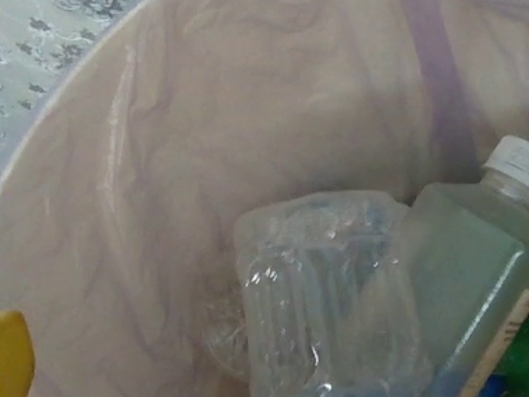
required lateral move for the bin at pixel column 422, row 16 ... Right
Tool tip up/down in camera frame to the bin ... Up
the bin along-axis distance ahead of gripper ... 153 mm
